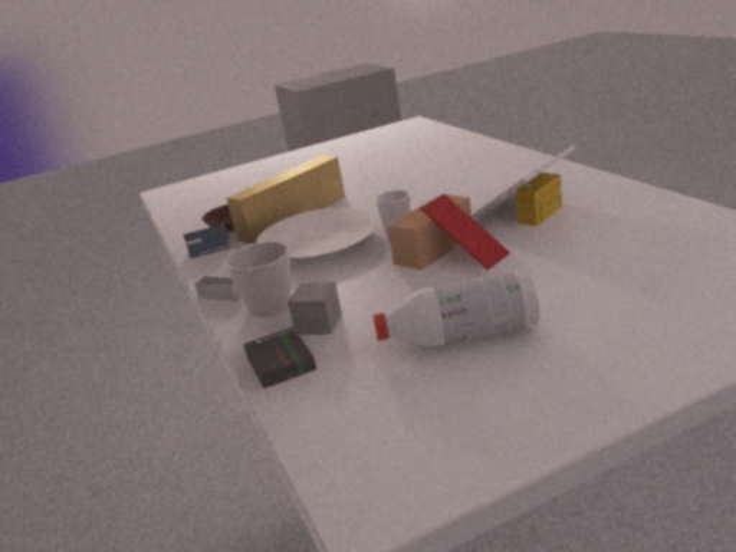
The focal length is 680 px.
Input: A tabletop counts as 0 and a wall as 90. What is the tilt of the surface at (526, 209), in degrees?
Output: ~90 deg
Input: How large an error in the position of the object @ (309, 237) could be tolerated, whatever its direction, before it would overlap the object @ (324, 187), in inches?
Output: ~0.7 inches
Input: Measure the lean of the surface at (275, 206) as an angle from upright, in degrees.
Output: ~0 deg
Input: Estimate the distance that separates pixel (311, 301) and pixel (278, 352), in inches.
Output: ~2.9 inches
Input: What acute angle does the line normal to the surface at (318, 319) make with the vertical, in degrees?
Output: ~90 deg
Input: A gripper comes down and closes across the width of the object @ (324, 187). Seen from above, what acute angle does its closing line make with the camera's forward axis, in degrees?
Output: ~48 deg
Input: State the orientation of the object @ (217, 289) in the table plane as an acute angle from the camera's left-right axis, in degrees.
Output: ~25 deg
